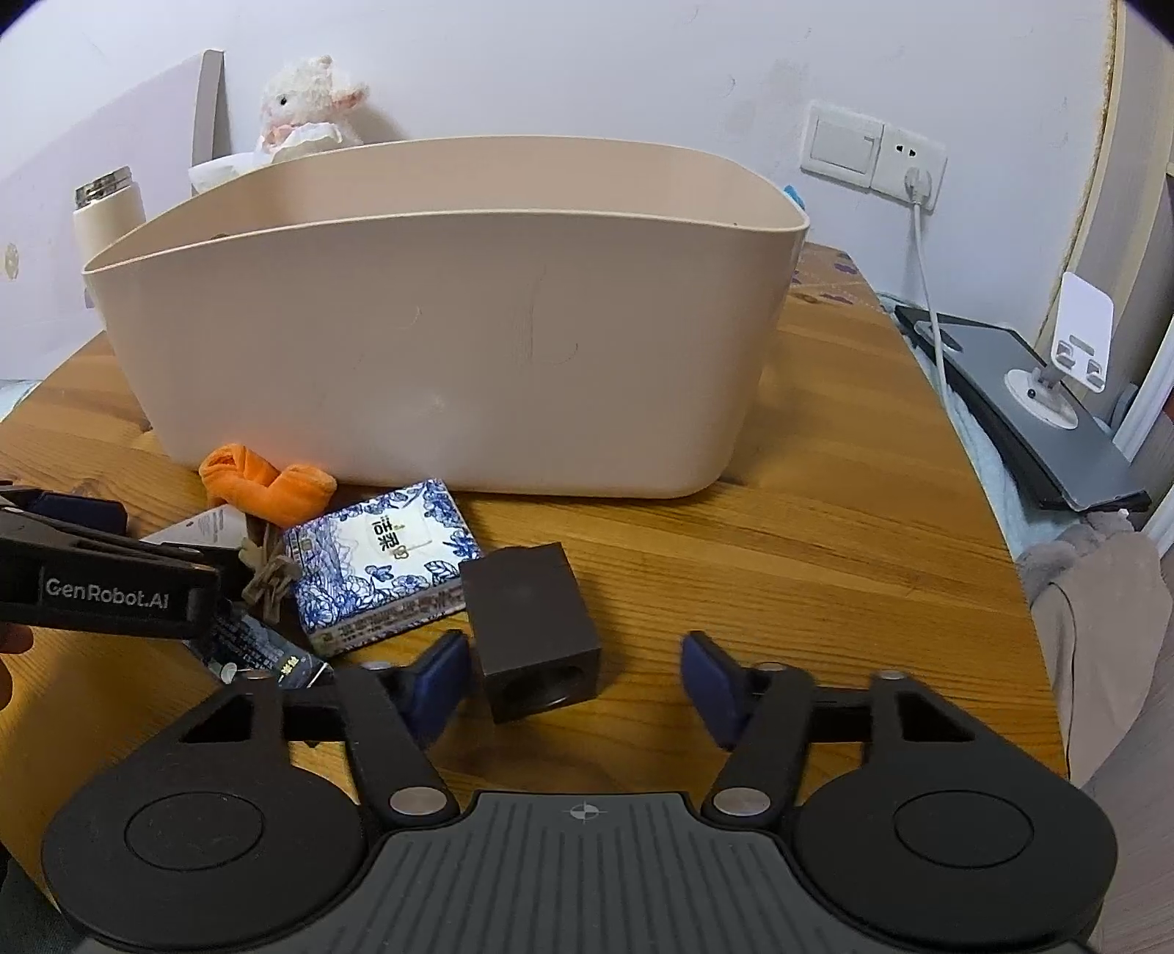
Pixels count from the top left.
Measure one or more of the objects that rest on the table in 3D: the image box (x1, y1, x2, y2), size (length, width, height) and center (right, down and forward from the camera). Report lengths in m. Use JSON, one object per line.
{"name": "dark brown box", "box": [460, 543, 601, 722], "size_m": [0.041, 0.031, 0.033], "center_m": [-0.018, 0.048, 0.158]}

